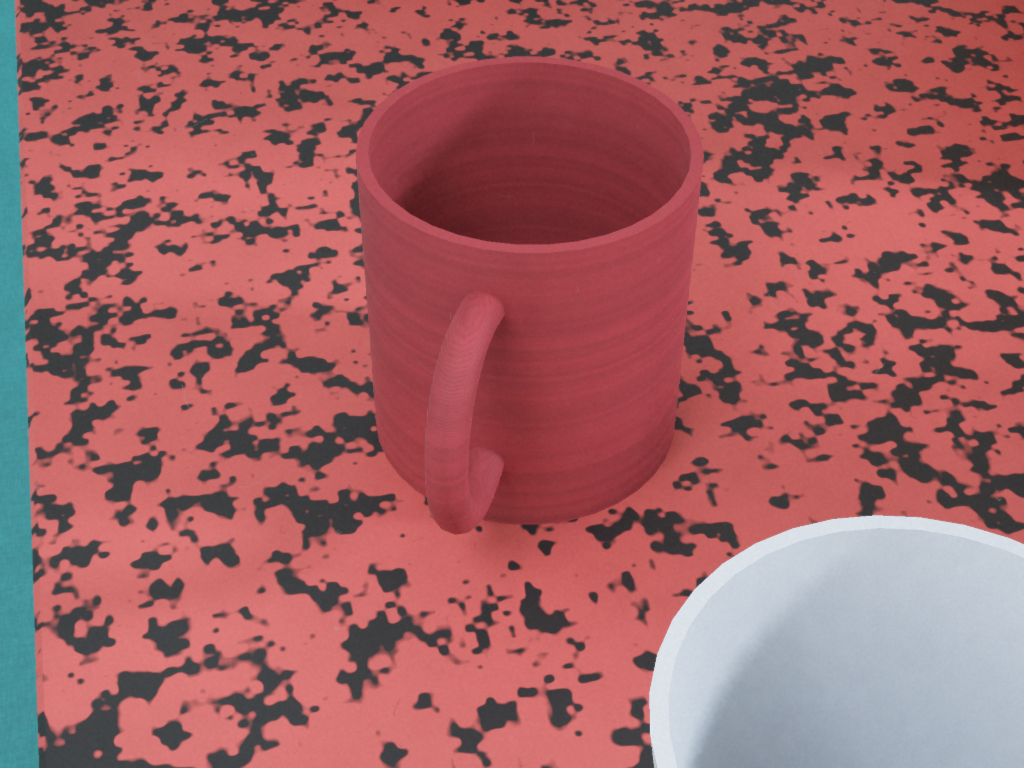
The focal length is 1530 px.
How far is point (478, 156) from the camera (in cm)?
41.4
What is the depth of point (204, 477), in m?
0.410
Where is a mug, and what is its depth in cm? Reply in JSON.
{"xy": [537, 306], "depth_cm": 34.8}
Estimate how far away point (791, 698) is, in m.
0.289
